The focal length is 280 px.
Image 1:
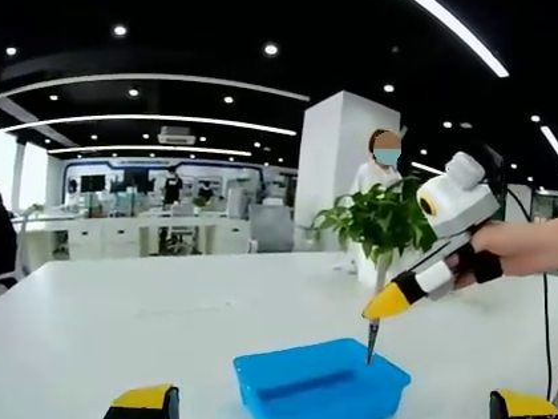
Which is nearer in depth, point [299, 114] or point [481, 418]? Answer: point [481, 418]
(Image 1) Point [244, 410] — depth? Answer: 10.0 in
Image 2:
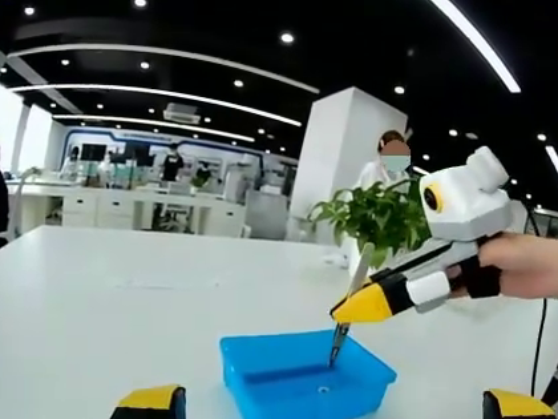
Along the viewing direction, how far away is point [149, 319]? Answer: 15.3 in
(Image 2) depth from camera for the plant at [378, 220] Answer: 27.6 in
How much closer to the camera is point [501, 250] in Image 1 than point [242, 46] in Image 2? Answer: 104.4 in
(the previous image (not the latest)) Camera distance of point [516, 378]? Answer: 9.8 in
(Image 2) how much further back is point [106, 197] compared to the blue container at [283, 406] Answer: 79.3 in
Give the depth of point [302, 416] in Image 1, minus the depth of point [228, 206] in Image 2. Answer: -99.5 in
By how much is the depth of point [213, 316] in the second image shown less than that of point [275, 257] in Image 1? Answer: 28.5 in
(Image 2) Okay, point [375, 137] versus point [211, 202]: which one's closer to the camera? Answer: point [211, 202]
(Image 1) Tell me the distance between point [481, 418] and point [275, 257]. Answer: 39.6 in
